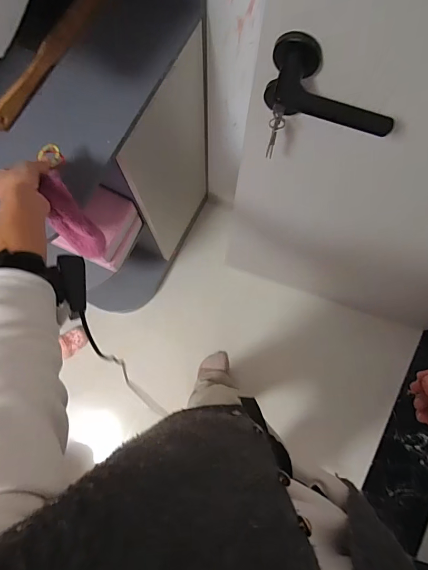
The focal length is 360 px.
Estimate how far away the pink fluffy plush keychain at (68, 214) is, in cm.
53.5
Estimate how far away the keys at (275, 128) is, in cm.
48.5
